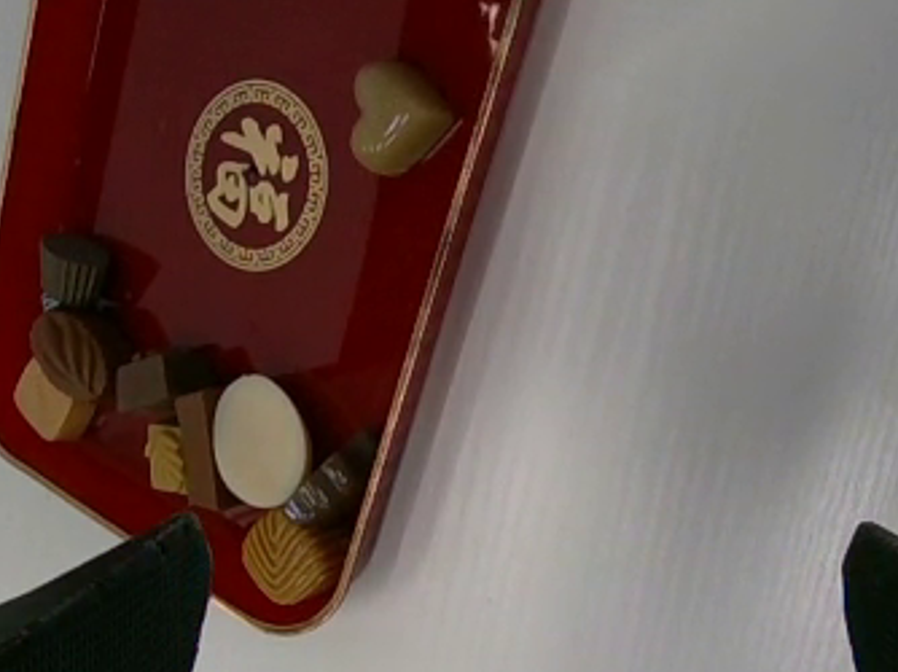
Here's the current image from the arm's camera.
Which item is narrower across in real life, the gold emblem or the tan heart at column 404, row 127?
tan heart
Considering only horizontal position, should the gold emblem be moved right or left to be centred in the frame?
right
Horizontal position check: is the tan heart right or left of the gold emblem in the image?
right
